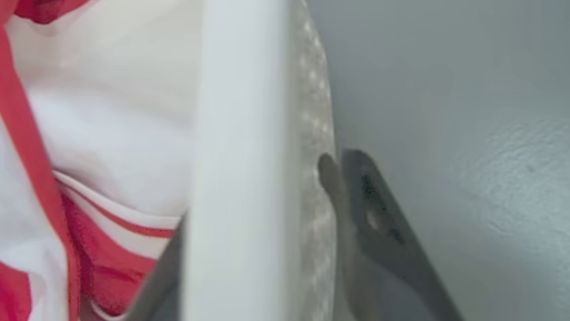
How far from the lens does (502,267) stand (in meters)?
0.18

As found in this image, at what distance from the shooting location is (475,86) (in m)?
0.19

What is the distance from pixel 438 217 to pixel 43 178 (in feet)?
0.42

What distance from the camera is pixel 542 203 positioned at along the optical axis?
182 mm

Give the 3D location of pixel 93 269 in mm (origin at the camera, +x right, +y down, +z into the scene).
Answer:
(-61, 34, 173)

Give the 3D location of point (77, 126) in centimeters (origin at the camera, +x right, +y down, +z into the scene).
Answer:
(-6.1, -1.0, 15.8)

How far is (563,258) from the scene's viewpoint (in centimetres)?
18.1

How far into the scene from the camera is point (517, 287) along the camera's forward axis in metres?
0.18

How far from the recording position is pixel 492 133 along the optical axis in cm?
18.6

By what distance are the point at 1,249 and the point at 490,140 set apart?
162mm

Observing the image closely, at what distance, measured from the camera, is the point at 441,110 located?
0.623 feet

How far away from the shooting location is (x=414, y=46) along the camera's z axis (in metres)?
0.19

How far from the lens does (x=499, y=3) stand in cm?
18.6

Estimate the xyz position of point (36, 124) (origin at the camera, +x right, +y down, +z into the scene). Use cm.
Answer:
(-7.5, -1.1, 16.0)

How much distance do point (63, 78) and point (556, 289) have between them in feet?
0.56
